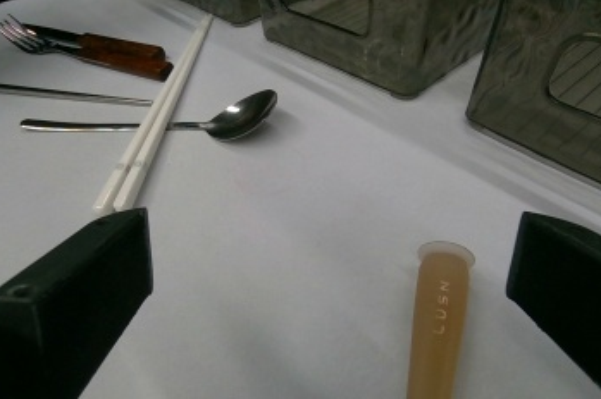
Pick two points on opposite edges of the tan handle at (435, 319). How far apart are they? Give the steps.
Real span ≈ 1.6 cm
Opposite edges: (414, 318), (464, 322)
Span in pixels = √((464 − 414)² + (322 − 318)²) = 50 px
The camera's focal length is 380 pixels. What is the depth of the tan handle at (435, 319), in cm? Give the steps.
Depth = focal length × real span ÷ span in pixels = 380 × 1.6 ÷ 50 = 12.2 cm
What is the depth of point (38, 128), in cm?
25.6
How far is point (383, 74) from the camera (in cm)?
23.5
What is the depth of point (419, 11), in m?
0.197
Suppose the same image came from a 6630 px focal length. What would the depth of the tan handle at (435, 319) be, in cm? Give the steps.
Depth = focal length × real span ÷ span in pixels = 6630 × 1.6 ÷ 50 = 212.2 cm
